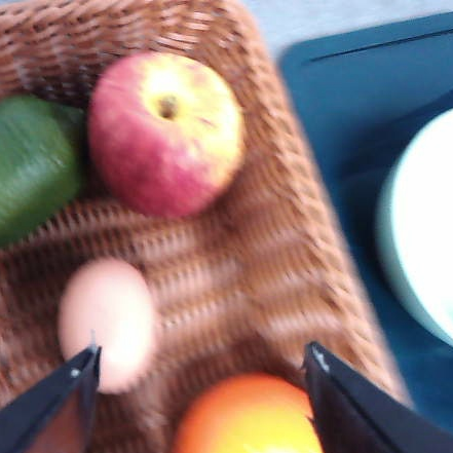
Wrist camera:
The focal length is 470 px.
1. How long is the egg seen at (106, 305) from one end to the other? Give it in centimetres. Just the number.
6.0
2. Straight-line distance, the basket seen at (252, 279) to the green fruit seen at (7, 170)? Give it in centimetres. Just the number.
13.1
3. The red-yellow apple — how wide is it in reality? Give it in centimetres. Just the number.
6.7
